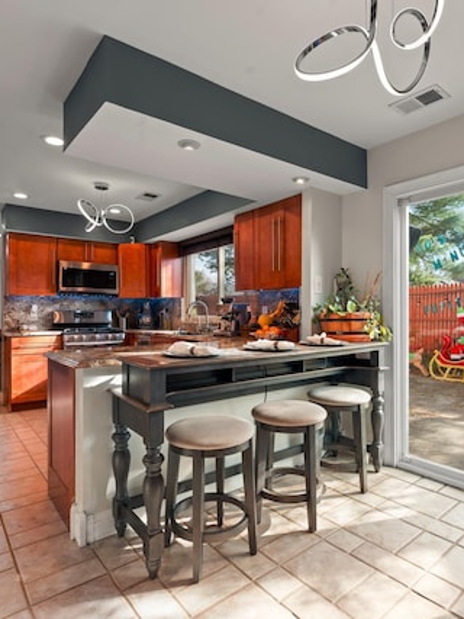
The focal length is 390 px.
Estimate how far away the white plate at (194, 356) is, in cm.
199.4
